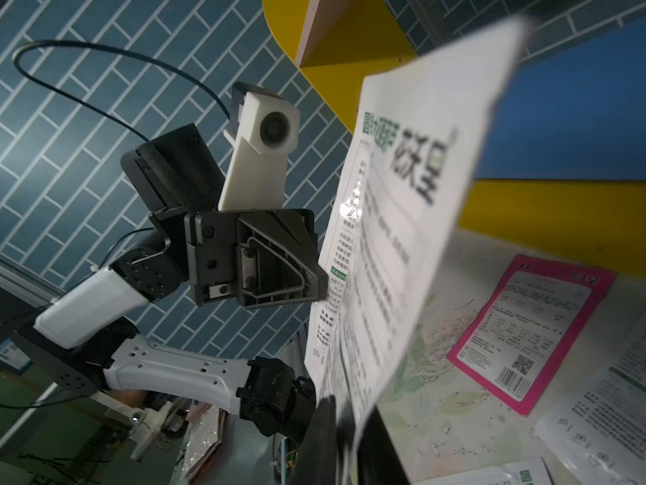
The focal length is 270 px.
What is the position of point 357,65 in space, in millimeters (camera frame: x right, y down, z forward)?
(69, -318, 535)

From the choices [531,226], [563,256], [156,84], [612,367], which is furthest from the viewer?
[156,84]

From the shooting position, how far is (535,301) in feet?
1.030

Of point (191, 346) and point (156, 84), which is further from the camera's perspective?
point (191, 346)

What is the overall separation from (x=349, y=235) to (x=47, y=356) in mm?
439

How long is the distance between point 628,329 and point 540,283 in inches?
3.72

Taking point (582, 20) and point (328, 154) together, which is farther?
point (328, 154)

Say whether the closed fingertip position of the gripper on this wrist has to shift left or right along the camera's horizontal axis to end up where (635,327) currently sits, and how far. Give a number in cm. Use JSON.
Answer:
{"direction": "right", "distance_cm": 28.2}

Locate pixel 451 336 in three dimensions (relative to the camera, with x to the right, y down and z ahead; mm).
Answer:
(186, 125, 376)

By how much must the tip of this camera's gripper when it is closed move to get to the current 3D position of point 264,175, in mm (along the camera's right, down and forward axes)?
(-45, -95, 94)

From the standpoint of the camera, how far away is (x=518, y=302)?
1.079 feet

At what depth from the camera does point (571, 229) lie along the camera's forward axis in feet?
1.086

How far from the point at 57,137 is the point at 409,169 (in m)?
0.763

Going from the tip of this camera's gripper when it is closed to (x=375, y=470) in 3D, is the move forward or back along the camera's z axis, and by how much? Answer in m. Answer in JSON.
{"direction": "back", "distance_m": 0.033}

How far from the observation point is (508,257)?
0.384 metres

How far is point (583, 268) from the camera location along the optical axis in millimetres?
295

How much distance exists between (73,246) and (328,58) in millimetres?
646

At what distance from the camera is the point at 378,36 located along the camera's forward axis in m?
0.529

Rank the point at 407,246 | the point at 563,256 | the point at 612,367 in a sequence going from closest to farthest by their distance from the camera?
the point at 407,246 < the point at 612,367 < the point at 563,256

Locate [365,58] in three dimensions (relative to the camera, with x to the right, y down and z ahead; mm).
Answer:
(85, -331, 534)

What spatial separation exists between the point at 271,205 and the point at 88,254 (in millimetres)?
645

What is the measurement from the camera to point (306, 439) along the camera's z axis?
0.073m

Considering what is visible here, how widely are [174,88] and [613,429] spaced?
79.8 centimetres

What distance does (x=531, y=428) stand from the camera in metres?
0.243

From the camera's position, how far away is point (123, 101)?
0.582 m

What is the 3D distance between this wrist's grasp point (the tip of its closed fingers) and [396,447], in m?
0.321
